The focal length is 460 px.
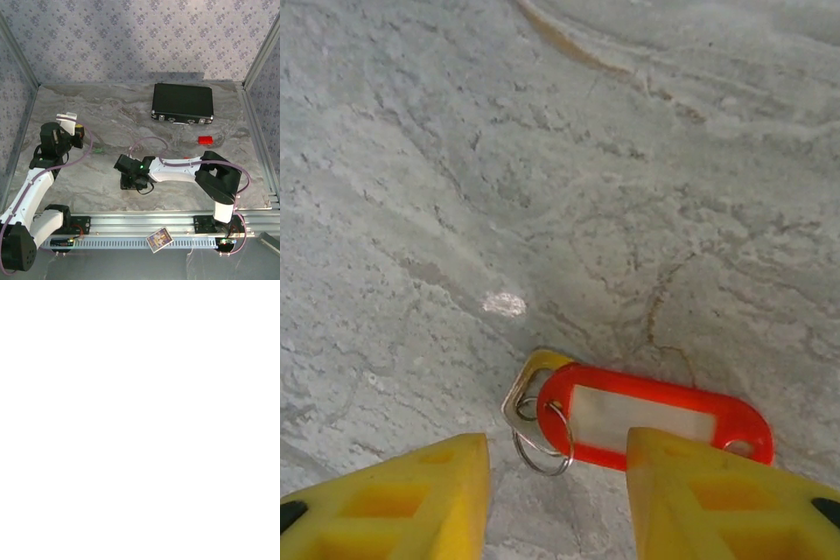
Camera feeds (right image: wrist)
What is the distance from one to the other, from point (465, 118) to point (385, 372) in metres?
0.068

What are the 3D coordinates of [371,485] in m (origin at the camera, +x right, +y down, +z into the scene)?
(-0.029, 0.032, 0.070)

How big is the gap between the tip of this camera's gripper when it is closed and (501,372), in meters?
0.023

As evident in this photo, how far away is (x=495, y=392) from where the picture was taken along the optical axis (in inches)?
4.27

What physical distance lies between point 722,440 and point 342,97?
0.352 feet

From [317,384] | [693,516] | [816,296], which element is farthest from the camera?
[317,384]

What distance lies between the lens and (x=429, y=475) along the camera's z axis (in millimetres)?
72

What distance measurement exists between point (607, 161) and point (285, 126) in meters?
0.076

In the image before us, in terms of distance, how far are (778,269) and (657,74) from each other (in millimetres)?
40

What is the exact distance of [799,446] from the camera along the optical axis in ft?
0.295

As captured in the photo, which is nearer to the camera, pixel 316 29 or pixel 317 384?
pixel 316 29

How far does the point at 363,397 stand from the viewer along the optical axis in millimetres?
123

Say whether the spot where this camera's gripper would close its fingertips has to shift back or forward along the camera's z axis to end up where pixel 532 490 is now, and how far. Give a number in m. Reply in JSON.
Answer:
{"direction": "forward", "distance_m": 0.021}

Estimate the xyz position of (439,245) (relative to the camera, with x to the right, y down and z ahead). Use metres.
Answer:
(-0.027, -0.008, 0.101)

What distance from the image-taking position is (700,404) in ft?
0.300

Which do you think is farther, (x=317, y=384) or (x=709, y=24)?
(x=317, y=384)

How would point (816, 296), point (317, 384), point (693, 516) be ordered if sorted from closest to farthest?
point (693, 516) → point (816, 296) → point (317, 384)

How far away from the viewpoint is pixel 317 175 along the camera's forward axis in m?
0.105

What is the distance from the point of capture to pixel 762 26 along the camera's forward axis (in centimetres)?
7.1

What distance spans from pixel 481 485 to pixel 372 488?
2.3 cm

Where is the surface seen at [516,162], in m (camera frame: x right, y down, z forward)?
(-0.009, -0.023, 0.090)

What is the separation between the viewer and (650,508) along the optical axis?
2.90 inches

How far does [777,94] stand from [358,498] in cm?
9.1

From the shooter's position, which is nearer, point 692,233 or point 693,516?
point 693,516

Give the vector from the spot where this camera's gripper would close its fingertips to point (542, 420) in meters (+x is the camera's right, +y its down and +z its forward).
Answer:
(-0.004, -0.003, 0.011)

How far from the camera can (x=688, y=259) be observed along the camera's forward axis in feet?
0.280

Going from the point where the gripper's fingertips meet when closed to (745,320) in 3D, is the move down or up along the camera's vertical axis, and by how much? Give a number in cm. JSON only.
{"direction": "up", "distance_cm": 2.8}
